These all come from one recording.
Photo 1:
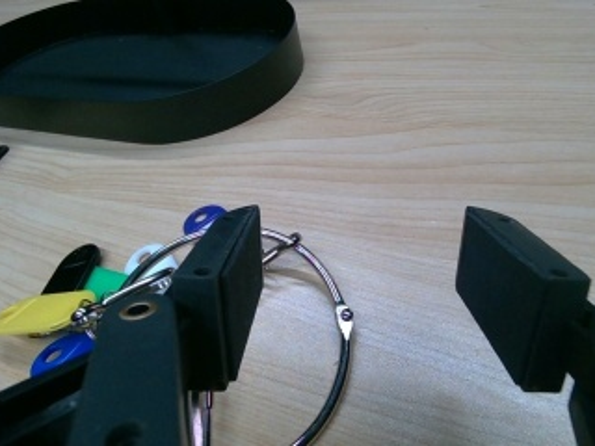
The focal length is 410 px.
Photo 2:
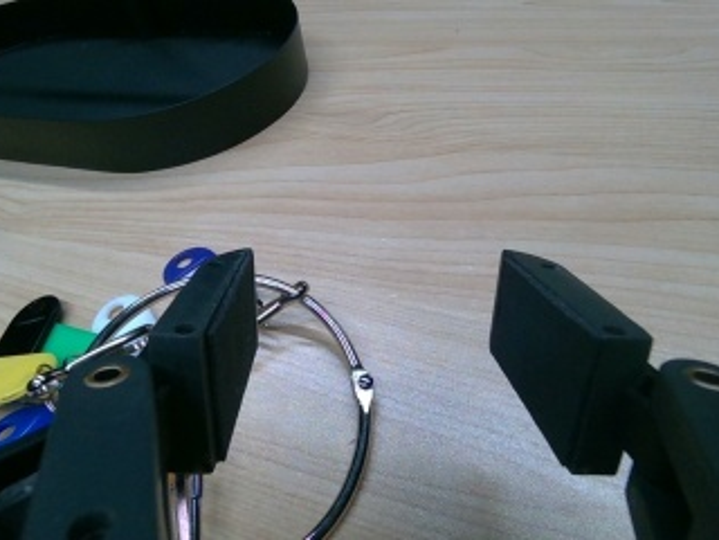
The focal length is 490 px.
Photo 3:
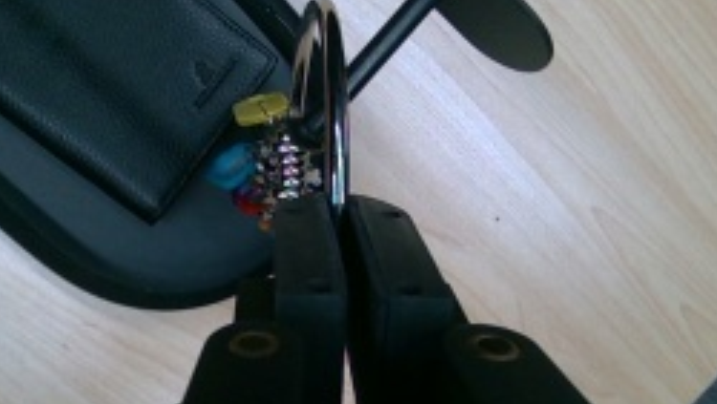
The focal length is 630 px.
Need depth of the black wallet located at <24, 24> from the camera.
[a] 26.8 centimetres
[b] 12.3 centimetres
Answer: [a]
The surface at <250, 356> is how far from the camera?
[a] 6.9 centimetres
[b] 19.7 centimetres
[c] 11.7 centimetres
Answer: [a]
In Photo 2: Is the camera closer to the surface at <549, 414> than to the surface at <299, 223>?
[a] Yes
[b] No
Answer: [a]
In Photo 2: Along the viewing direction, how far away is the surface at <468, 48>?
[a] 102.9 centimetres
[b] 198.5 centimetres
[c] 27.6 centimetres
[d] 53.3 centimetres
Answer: [c]
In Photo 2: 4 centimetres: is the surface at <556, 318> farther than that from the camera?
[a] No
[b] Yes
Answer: [b]
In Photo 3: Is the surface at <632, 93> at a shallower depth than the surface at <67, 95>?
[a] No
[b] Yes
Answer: [a]
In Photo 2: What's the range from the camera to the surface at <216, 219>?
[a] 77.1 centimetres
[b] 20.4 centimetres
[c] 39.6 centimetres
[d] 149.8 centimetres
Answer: [b]
